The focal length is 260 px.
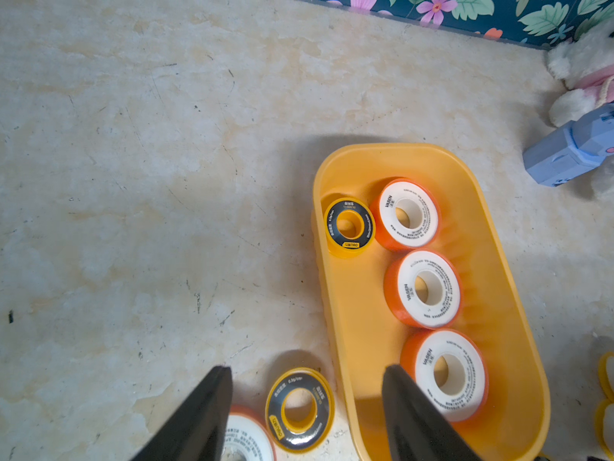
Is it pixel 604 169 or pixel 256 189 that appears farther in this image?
pixel 604 169

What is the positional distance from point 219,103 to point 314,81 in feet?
0.40

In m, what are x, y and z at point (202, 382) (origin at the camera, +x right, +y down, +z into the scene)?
(-0.033, 0.045, 0.083)

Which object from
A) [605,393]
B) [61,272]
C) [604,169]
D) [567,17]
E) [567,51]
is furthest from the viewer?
[567,17]

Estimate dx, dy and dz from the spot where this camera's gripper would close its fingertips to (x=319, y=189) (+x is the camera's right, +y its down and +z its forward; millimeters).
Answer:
(7, -81, 112)

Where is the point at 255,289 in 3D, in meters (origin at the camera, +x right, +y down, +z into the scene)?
(-0.048, 0.051, 0.240)

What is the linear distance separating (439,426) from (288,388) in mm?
163

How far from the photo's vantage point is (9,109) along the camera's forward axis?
0.822 feet

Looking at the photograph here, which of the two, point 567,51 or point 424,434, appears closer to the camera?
point 424,434

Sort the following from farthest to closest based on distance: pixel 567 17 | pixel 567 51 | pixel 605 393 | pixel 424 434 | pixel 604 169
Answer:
pixel 567 17
pixel 567 51
pixel 604 169
pixel 605 393
pixel 424 434

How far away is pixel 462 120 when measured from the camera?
1.161ft

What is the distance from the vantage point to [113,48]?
0.29 m

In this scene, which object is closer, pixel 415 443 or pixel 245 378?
pixel 415 443

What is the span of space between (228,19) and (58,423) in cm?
41.5

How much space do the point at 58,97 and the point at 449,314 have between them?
1.406 ft

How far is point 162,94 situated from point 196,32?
9.5 cm

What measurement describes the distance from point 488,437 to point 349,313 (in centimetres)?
13.2

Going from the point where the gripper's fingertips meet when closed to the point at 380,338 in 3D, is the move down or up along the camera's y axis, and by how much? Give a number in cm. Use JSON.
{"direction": "down", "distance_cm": 4.5}

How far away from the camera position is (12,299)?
207 millimetres

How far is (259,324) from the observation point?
0.23 m

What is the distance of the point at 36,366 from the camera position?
19.7 centimetres

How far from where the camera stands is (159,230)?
0.24m

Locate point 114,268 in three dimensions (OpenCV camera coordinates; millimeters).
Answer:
(-165, 31, 225)

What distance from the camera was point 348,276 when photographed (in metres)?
0.25

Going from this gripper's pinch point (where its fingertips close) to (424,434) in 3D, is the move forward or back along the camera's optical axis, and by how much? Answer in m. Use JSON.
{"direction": "back", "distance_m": 0.026}

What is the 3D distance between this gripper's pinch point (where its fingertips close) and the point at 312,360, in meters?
0.15

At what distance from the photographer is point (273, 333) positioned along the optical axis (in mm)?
231
